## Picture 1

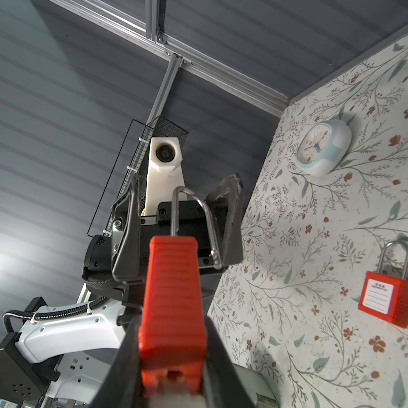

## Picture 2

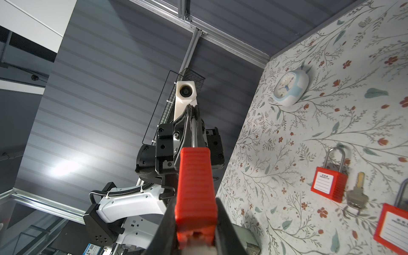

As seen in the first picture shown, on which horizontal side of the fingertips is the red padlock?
Right.
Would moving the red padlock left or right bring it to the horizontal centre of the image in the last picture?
Left.
